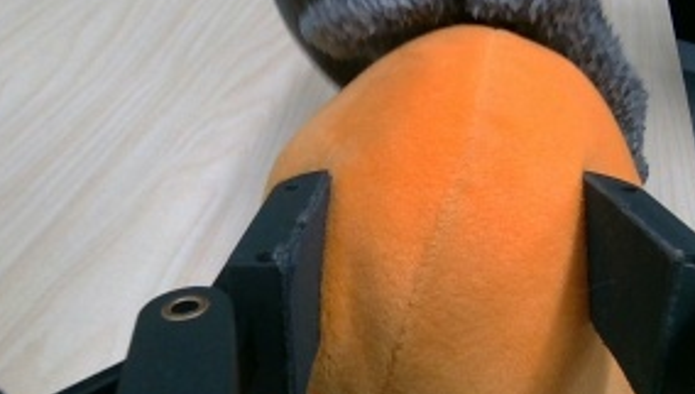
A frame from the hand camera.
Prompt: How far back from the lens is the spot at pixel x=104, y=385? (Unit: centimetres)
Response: 6.7 cm

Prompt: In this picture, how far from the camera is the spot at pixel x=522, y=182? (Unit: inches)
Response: 3.5 in

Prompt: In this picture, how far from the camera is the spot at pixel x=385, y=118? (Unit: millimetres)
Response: 105 mm

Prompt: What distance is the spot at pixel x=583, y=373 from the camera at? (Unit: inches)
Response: 3.5 in

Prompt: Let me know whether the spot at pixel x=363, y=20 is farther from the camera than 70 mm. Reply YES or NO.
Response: YES

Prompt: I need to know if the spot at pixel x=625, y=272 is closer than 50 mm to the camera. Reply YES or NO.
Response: NO

